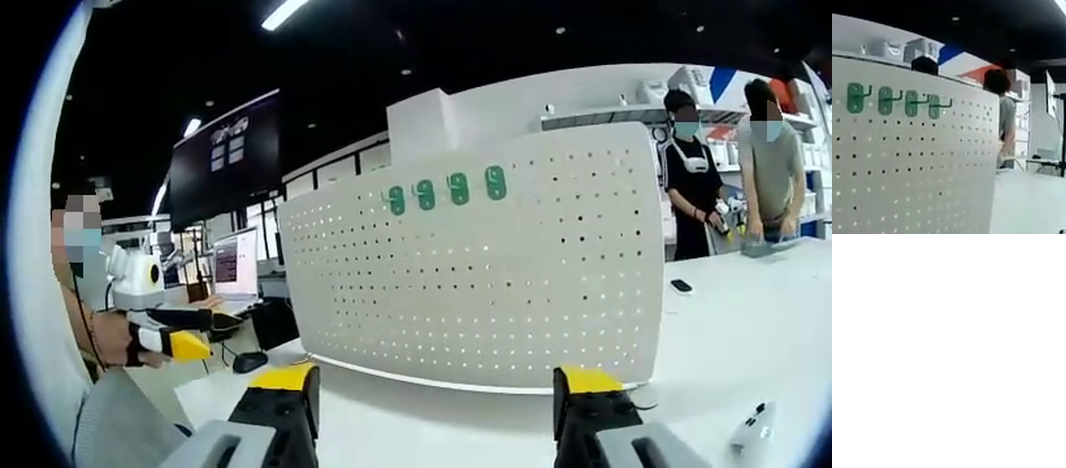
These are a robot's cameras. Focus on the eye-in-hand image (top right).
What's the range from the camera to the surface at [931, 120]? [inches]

Around 17.9 inches.

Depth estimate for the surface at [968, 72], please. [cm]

Approximately 464.0 centimetres.

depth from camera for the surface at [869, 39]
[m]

About 3.071 metres.

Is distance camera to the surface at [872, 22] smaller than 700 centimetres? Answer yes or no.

Yes.

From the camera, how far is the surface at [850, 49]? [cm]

It's 287.5 centimetres away.

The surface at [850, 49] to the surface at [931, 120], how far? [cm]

Roughly 280.4 centimetres.

